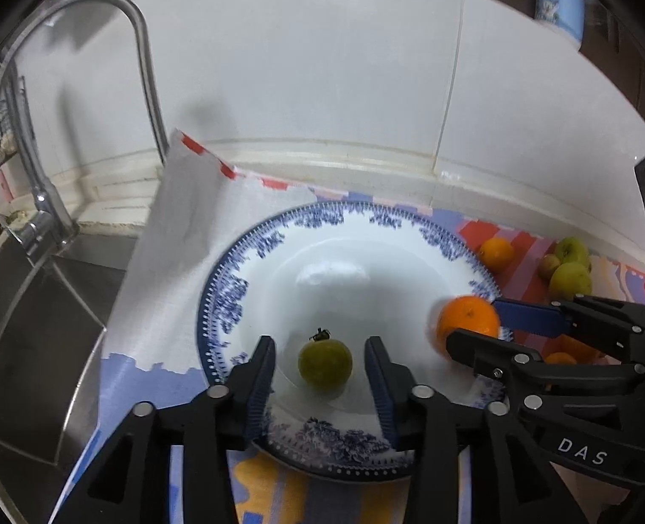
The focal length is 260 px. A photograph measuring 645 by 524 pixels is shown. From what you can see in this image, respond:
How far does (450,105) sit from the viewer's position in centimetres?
18.6

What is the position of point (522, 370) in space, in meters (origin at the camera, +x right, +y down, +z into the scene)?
(0.078, 0.041, 0.073)

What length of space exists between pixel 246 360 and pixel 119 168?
0.329 metres

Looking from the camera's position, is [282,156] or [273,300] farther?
[282,156]

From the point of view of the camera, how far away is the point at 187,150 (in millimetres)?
170

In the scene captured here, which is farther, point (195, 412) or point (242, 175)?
point (242, 175)

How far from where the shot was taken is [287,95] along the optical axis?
8.06 inches

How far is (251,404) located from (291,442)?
0.048m

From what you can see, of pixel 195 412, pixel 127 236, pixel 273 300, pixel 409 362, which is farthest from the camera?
pixel 127 236

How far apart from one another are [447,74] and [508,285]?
0.645ft

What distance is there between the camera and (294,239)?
0.210 m

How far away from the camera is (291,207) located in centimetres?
23.2

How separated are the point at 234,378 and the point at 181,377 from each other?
7.8 cm

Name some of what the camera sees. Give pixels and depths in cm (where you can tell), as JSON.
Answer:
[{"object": "sink", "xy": [22, 328]}, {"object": "small green fruit", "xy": [325, 362], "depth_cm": 12.2}, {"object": "tap", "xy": [145, 73]}, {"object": "blue-and-white plate", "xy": [433, 238], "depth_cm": 21.5}, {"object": "mandarin", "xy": [467, 322], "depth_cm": 12.8}]

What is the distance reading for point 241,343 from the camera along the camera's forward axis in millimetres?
143

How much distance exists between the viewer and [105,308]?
186 millimetres

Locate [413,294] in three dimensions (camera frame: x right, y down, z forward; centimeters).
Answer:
(6.6, 2.3, 18.0)

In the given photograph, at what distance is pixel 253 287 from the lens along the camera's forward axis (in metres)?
0.175
